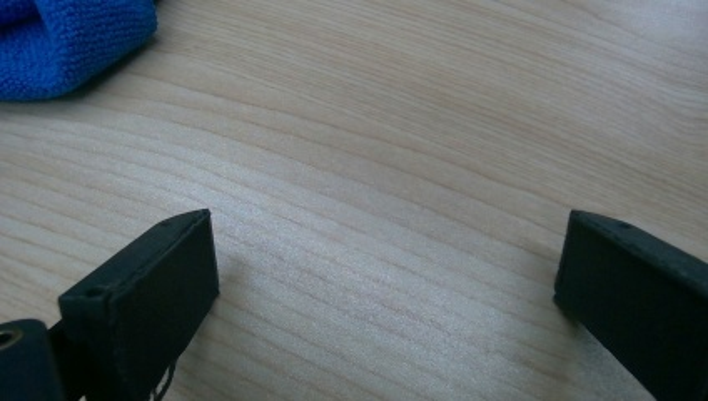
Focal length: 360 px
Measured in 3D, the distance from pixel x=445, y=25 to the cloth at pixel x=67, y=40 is 13.2 centimeters.
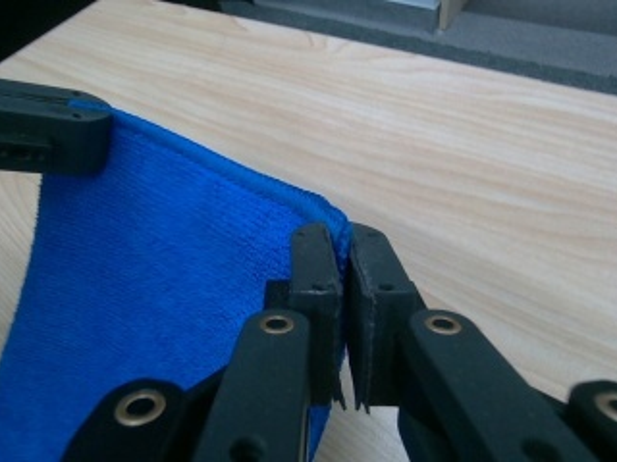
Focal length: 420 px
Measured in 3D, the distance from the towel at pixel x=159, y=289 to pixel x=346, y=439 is 9.7 centimeters.
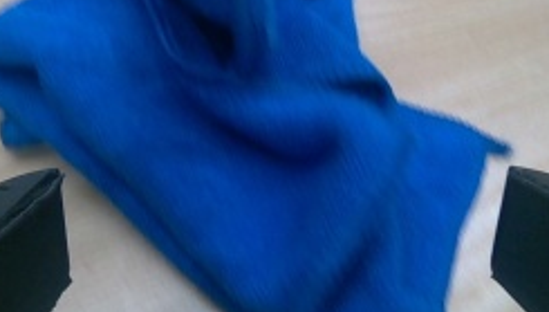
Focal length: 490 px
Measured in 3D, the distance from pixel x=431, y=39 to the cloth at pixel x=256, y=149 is 10.5 centimeters.
